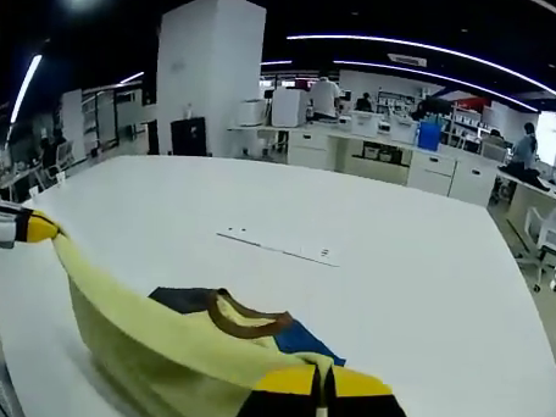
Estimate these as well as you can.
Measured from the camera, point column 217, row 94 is 271cm away.
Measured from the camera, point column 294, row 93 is 234cm away.
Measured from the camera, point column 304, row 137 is 237cm away.
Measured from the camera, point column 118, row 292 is 19cm away.
